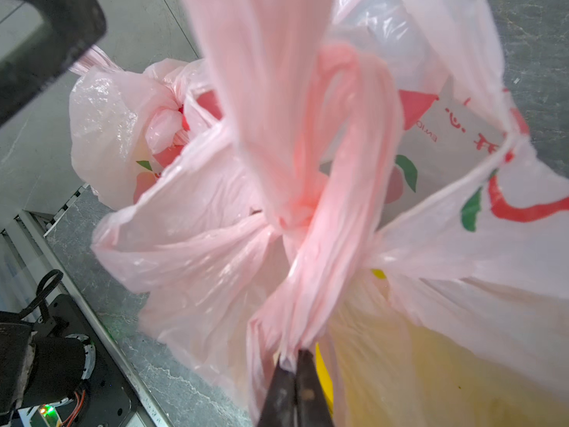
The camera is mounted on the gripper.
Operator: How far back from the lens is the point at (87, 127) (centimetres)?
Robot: Depth: 25.0 centimeters.
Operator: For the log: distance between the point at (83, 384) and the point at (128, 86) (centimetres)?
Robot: They're about 31.1 centimeters apart.
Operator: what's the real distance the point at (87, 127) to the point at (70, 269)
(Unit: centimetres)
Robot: My estimate is 25.7 centimeters.
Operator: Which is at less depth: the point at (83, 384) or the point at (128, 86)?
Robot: The point at (128, 86) sits closer.
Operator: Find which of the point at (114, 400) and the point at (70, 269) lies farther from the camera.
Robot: Probably the point at (70, 269).
